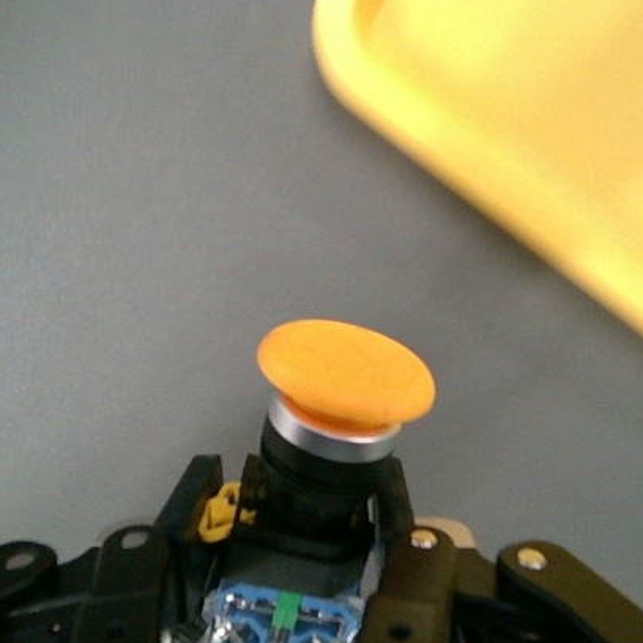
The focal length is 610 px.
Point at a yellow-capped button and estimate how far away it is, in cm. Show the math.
Position in the image: (344, 375)
Edges: (259, 348), (430, 405)
Size in the image = √((430 − 259)² + (405 − 348)²) = 180 px
Physical size ≈ 3.9 cm
Distance = focal length × physical size / size in the image = 610 × 3.9 / 180 = 13.2 cm
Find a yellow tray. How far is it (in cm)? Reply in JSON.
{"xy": [604, 70], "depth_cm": 25.6}
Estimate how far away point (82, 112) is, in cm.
26.7
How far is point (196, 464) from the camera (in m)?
0.155
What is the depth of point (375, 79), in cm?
22.9
